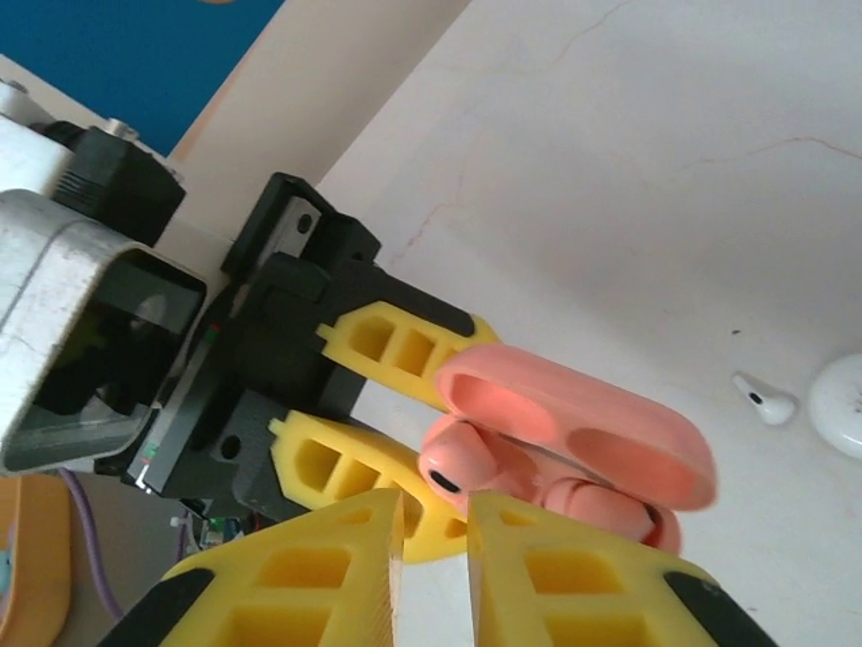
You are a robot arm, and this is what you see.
1. Identify whether the white earbud at (764, 399) is left or right of the gripper in the image.
(1) left
(2) right
2
2. From the wrist camera view, is the white disc at (842, 403) on the gripper's left side?
(1) Yes
(2) No
2
3. What's the approach distance from the fingertips to the white disc at (842, 403)?
(1) 0.129 m
(2) 0.085 m
(3) 0.300 m
(4) 0.197 m
1
4. Is the gripper going to be short of the white earbud at (764, 399) even after moving 0.3 m in the direction it points?
(1) No
(2) Yes
1
